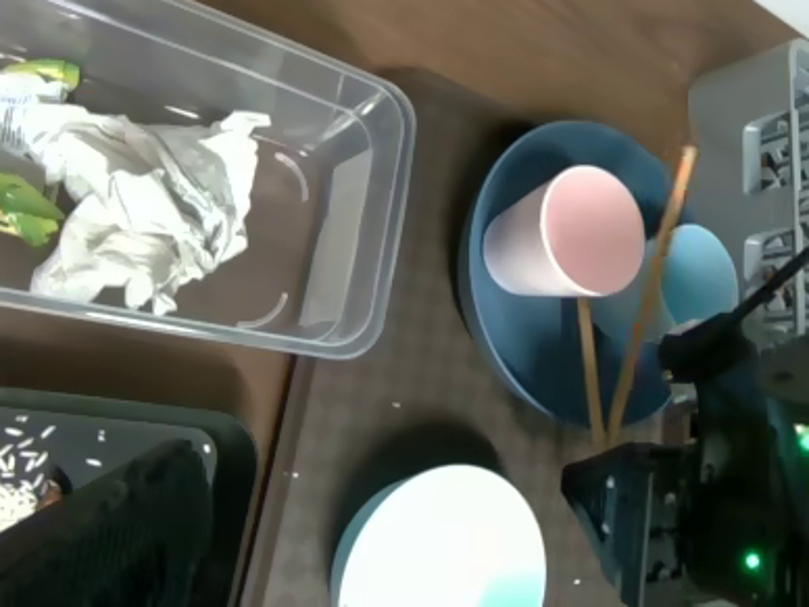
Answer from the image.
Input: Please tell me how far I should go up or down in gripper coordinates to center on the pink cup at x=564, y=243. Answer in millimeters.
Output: 98 mm down.
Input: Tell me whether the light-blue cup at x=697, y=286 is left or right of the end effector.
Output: Right.
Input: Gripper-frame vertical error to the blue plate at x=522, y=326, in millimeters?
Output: 183 mm down.
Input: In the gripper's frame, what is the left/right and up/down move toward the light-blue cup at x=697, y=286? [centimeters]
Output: 12.8 cm right; 15.9 cm down.
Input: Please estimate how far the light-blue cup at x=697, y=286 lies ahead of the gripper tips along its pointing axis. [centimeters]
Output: 32.0 cm.
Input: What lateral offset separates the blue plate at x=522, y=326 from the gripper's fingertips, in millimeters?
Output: 11 mm right.
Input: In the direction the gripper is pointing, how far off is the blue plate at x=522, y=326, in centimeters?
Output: 30.9 cm.
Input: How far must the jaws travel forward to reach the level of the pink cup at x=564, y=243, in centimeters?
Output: 26.5 cm.
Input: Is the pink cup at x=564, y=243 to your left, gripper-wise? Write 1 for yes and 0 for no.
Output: 0
